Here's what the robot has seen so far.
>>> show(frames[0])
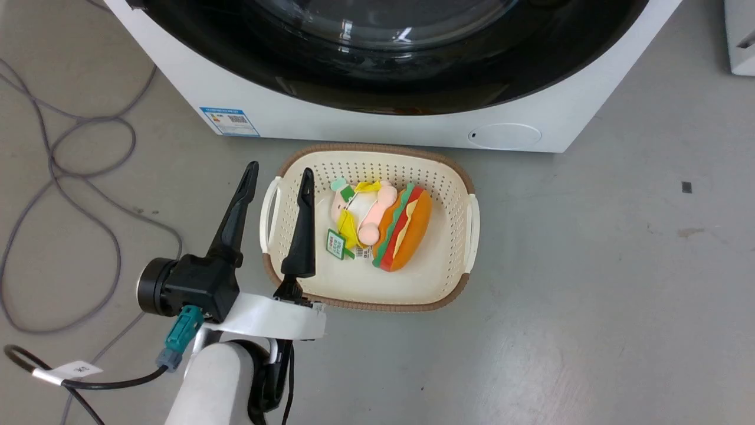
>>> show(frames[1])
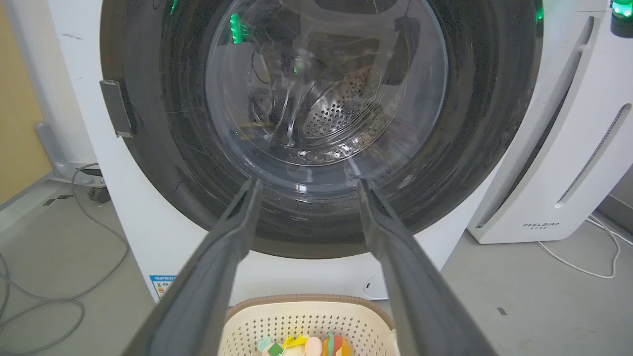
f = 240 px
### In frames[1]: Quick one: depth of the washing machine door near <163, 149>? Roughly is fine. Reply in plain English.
Somewhere near 0.29 m.

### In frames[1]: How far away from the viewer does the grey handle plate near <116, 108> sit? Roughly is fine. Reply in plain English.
Looks like 0.25 m.

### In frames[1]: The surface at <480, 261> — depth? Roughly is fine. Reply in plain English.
Estimated at 0.73 m.

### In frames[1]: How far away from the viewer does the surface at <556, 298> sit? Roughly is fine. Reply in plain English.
Estimated at 0.62 m.

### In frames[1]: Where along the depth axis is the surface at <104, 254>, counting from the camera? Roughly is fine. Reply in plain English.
Close to 0.63 m.

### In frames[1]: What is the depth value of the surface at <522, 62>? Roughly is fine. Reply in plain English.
Roughly 0.26 m.

